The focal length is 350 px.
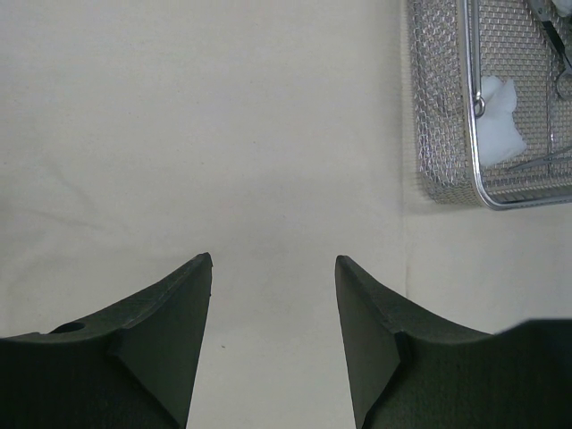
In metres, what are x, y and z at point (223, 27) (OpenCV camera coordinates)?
(-0.046, -0.136, 0.246)

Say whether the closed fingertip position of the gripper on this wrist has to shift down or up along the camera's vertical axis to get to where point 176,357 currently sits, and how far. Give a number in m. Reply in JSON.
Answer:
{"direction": "down", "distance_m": 0.022}

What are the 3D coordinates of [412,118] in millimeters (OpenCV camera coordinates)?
(105, -85, 297)

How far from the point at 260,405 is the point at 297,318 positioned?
73 millimetres

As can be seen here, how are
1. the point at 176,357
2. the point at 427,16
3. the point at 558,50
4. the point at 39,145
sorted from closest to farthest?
1. the point at 176,357
2. the point at 39,145
3. the point at 427,16
4. the point at 558,50

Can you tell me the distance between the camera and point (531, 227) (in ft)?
1.132

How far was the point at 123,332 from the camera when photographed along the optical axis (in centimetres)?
7.2

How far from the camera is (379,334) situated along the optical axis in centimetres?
7.9

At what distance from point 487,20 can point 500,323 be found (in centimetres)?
28.6

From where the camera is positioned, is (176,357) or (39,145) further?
(39,145)

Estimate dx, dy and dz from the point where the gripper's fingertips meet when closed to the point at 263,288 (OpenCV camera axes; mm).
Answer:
(-13, 34, 118)

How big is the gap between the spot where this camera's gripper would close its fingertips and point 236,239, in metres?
0.114

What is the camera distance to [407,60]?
0.956 ft

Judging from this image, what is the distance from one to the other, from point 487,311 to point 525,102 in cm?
20.5

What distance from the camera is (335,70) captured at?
273mm

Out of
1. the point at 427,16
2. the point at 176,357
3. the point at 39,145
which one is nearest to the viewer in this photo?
the point at 176,357

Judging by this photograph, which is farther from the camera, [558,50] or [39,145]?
[558,50]

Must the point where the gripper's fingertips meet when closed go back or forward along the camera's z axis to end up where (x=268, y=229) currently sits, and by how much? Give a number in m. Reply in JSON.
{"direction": "forward", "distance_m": 0.116}

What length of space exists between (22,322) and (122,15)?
0.208m

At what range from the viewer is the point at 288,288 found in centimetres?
27.3

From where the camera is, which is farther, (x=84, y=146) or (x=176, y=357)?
(x=84, y=146)

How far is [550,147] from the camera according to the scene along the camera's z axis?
1.134 feet

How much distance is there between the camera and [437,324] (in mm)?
76

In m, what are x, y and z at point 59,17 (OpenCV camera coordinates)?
(-0.143, -0.126, 0.216)

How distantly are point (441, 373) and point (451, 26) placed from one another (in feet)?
0.880

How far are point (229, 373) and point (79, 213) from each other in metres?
0.156

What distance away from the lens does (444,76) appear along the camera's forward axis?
257mm
